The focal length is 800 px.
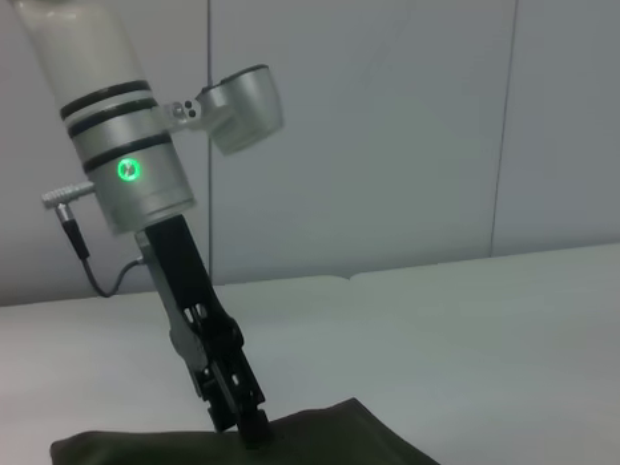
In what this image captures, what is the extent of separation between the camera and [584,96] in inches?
41.87

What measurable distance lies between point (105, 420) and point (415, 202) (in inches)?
21.00

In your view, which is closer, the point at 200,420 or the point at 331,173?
the point at 200,420

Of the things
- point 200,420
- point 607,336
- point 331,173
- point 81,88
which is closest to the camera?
point 81,88

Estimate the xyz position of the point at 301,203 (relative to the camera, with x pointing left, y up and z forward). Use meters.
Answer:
(0.010, 0.034, 0.960)

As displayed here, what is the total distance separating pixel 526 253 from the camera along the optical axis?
3.620ft

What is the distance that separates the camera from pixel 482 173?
3.414 feet

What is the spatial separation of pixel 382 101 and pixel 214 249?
0.868 ft

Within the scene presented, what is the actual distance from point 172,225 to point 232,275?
456 mm

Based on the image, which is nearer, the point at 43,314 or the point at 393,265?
the point at 43,314

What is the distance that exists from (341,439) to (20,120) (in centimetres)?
48.7

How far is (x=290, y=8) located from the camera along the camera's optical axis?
89.0cm

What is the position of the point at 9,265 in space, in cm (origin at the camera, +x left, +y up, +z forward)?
(31.3, -3.4, 86.0)

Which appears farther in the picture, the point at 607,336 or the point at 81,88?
the point at 607,336

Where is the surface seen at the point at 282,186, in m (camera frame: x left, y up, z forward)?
(0.032, 0.054, 0.946)

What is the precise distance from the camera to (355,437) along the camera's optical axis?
55.0 cm

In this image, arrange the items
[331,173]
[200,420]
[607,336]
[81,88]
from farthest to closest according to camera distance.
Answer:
[331,173]
[607,336]
[200,420]
[81,88]

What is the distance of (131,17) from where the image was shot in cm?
83.6

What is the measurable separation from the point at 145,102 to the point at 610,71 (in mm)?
768

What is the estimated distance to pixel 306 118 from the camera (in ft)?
3.062

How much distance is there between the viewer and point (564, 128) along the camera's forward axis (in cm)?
106.6

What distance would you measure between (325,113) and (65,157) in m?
0.291

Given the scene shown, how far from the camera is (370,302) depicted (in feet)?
2.864
